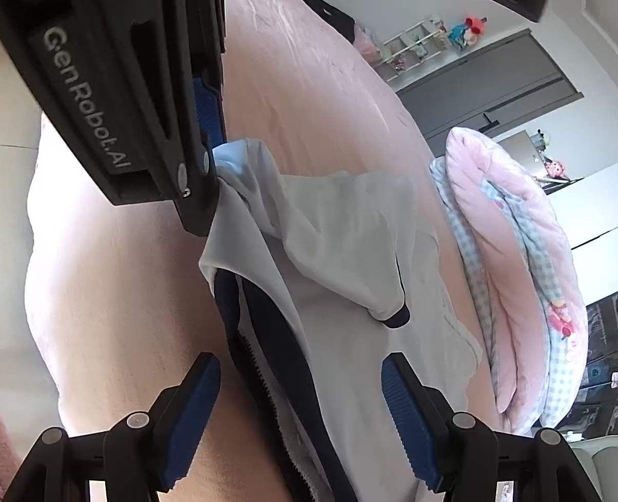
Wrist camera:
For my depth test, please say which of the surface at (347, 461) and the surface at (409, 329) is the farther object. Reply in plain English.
The surface at (409, 329) is further away.
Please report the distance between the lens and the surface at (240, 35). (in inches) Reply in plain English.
I'd estimate 11.0in.
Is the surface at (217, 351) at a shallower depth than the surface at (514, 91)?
Yes
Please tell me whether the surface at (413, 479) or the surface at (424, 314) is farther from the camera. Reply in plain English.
I think the surface at (424, 314).
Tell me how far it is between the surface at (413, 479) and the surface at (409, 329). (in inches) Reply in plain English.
~5.1in
